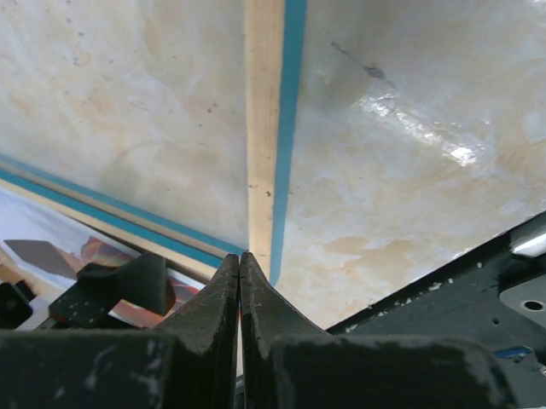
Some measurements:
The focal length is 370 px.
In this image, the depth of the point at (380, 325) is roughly 10 inches.
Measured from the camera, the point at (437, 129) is 6 inches away.
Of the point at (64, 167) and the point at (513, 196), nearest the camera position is the point at (513, 196).
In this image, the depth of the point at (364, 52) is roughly 5 inches.
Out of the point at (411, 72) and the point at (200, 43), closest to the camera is the point at (411, 72).
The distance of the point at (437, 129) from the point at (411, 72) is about 1 inch.
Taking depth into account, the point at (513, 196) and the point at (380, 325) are 6 inches apart.
